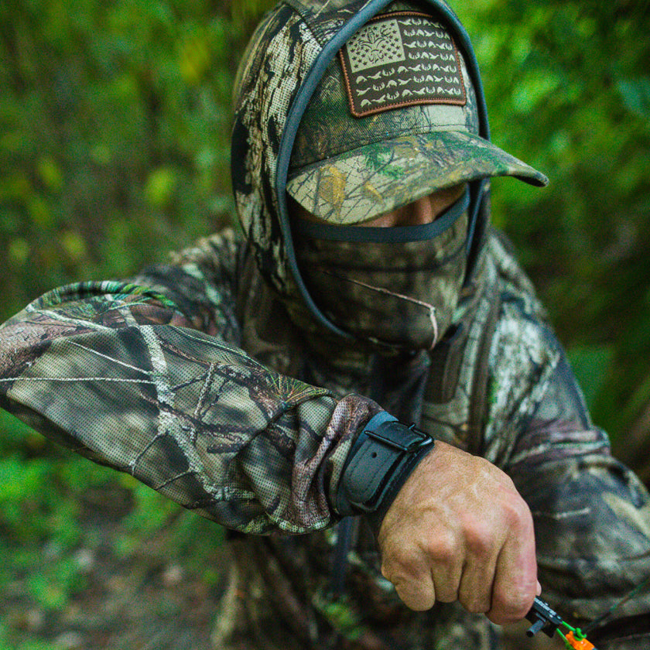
Query: Quick one: depth of the hat brim located at (400,175)? Report lengths in m. Roughly is fine. Tell me briefly.
Result: Roughly 0.51 meters from the viewpoint.
Query: Where along the depth axis is the camouflage hat located at (393,124), counting from the camera? Report lengths in m. Roughly is fine. Tell me briefly.
Result: About 0.54 meters from the camera.
Query: Could you work out the distance between the hat brim located at (400,175) and the camouflage hat located at (393,124)? Report lengths in m. Roughly is fine. Answer in a sentence.
Result: They're about 0.05 meters apart.
Query: Need the camera-distance difference: the spot at pixel (382,383) minus the spot at pixel (299,455). Report lengths in m. Roughly is fine. Answer in a sentence.
Result: The spot at pixel (382,383) is 0.18 meters farther back.
Query: what is the distance from camera to the black face mask located at (388,277) minus the distance to the spot at pixel (161,474)
Report lengths in m. Roughly is fine. Tell me briefly.
Result: About 0.09 meters further away.
Query: I'm wondering how far the spot at pixel (299,455) is from the black face mask located at (388,277). Report lengths in m. Roughly is fine. Tell me briefly.
Result: 0.17 meters or so.
